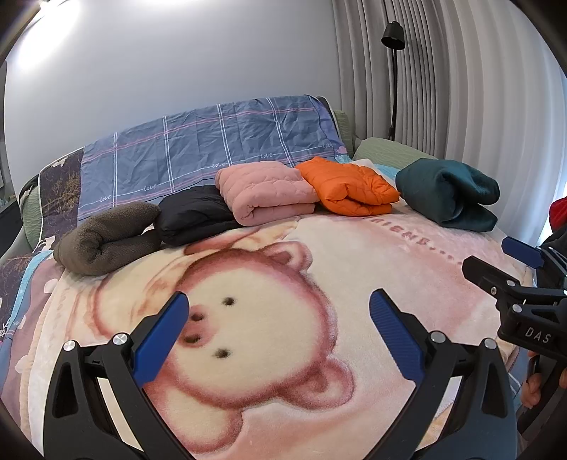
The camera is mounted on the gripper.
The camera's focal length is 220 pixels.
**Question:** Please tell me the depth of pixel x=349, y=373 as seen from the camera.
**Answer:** Approximately 204 mm.

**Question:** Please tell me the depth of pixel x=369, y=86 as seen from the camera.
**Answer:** Approximately 1150 mm.

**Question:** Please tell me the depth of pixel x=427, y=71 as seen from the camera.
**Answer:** Approximately 715 mm.

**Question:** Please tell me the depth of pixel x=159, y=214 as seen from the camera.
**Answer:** Approximately 522 mm.

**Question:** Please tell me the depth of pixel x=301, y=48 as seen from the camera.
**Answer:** Approximately 1136 mm.

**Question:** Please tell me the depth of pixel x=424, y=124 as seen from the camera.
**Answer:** Approximately 907 mm.

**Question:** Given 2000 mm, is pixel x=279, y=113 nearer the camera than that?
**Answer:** yes

